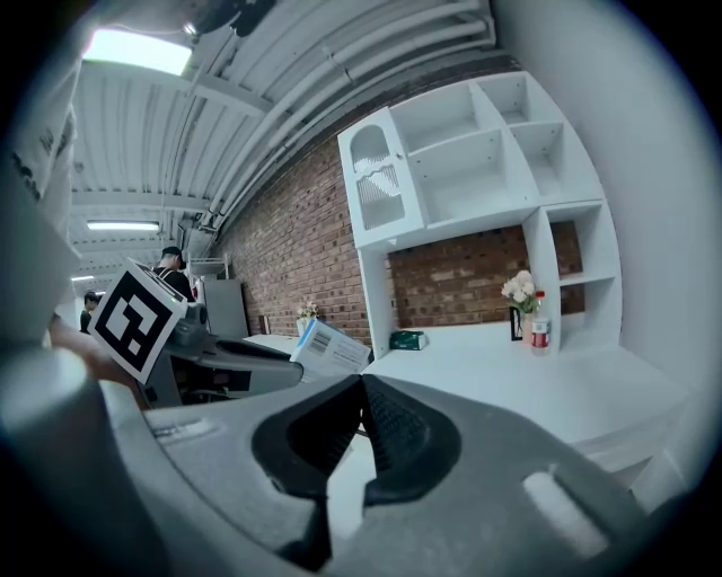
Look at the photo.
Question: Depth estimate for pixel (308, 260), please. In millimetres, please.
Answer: About 1371 millimetres from the camera.

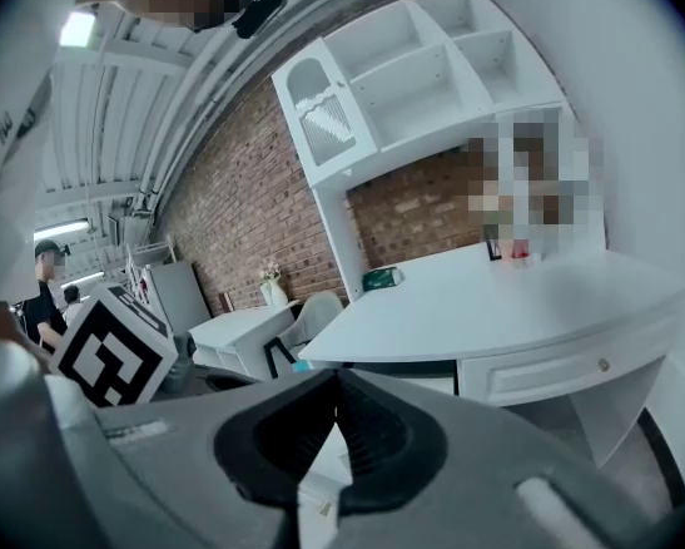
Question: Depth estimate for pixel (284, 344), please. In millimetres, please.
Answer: About 1065 millimetres from the camera.

